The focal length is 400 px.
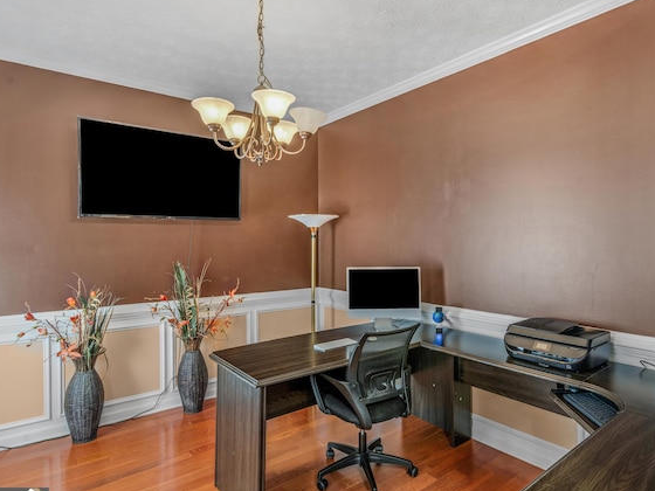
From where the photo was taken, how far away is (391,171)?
11.1ft

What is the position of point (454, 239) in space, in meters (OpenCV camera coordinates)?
(0.93, -0.05, 2.90)

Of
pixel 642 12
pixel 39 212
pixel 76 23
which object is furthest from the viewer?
pixel 39 212

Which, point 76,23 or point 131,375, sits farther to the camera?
point 131,375

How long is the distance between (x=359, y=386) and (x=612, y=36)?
7.64 feet

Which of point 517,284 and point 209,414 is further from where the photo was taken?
point 209,414

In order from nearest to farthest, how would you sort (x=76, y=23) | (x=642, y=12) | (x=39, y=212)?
(x=642, y=12)
(x=76, y=23)
(x=39, y=212)

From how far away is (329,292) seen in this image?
4.06m

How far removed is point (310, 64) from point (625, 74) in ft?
6.38

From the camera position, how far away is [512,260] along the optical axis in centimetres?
255

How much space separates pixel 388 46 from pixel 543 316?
198 cm

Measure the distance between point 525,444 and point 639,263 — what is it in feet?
4.34

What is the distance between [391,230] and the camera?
3411 millimetres

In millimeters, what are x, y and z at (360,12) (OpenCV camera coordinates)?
(190, -1322, 2232)

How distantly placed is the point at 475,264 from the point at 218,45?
2275 millimetres

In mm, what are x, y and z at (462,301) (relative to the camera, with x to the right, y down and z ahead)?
(970, 396, 2859)

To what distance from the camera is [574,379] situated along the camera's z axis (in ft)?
6.07

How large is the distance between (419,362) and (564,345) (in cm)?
122

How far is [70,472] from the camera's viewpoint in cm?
249

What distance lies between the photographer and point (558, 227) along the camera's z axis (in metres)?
2.33

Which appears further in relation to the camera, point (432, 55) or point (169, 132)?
point (169, 132)

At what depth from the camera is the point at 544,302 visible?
7.87ft

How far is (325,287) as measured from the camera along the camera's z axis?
4.13 m
